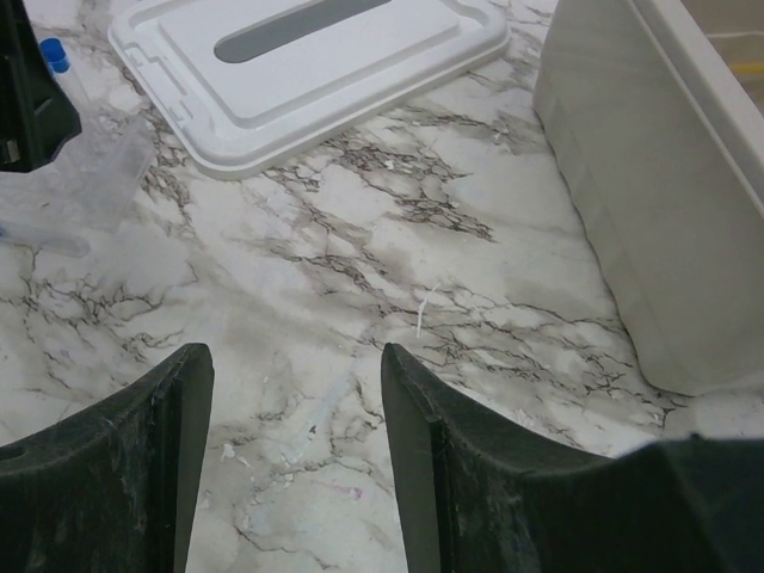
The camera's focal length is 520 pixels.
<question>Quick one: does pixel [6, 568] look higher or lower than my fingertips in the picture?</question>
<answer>lower</answer>
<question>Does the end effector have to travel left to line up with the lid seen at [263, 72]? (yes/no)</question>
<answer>yes</answer>
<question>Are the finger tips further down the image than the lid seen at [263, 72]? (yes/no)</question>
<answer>yes</answer>
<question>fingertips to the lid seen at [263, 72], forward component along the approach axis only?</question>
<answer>~0.303 m</answer>
